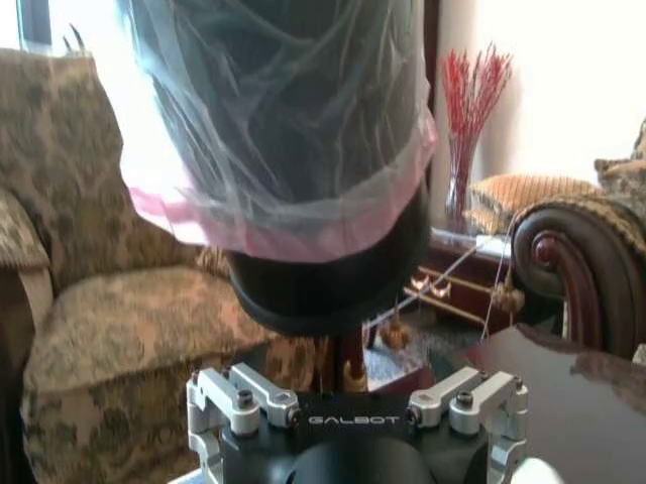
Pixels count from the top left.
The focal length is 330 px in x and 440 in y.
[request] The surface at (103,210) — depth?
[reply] 1.01 m
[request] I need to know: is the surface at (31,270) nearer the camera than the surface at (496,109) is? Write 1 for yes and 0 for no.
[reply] 1
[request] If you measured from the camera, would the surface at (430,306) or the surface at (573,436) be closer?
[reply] the surface at (573,436)
